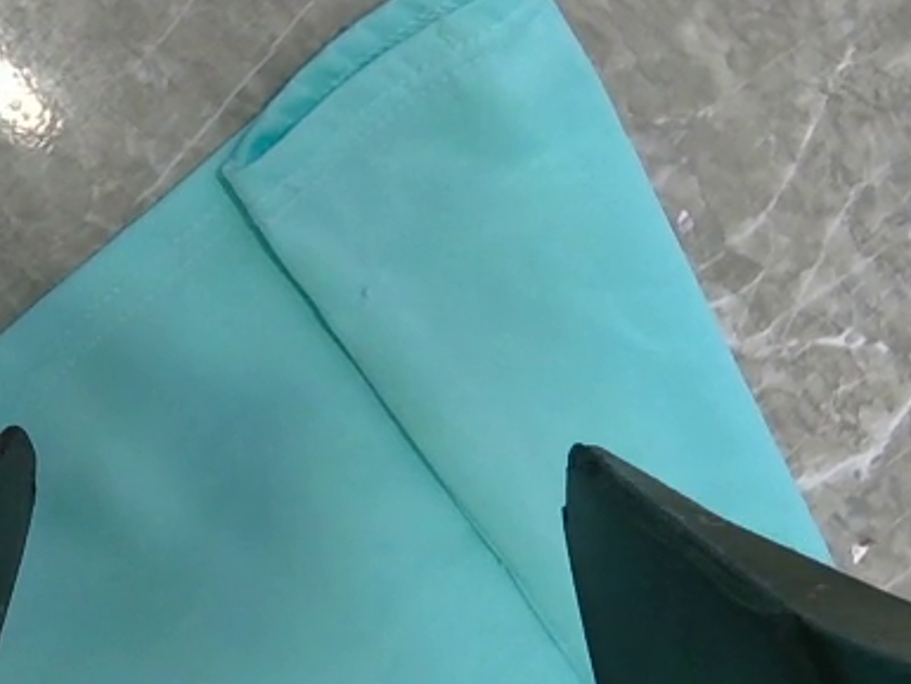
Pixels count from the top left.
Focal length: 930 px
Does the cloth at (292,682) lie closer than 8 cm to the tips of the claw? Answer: No.
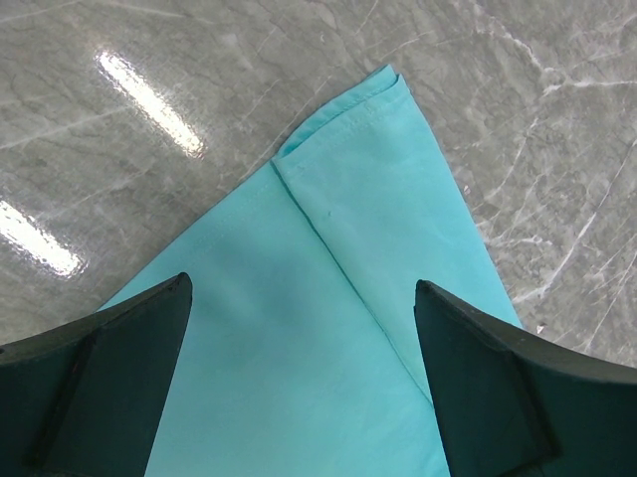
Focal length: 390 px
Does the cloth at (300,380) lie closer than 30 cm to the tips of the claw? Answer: Yes.
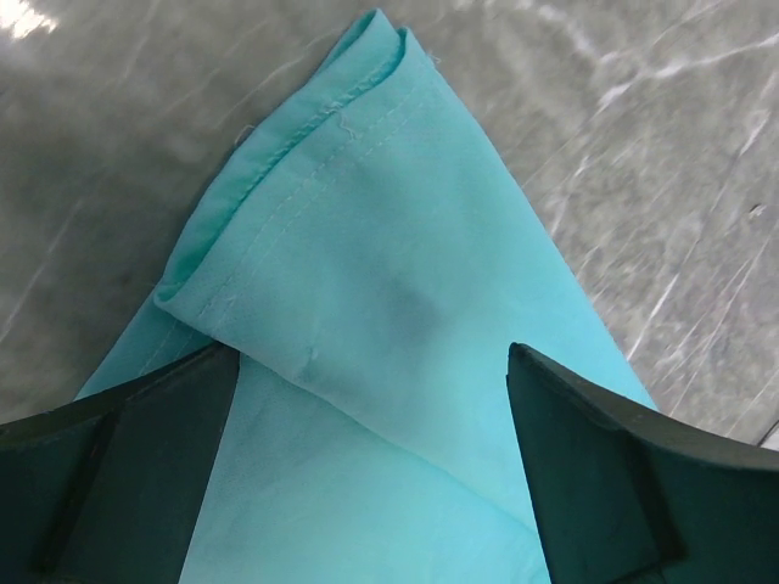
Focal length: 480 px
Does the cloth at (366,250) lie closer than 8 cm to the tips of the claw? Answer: Yes.
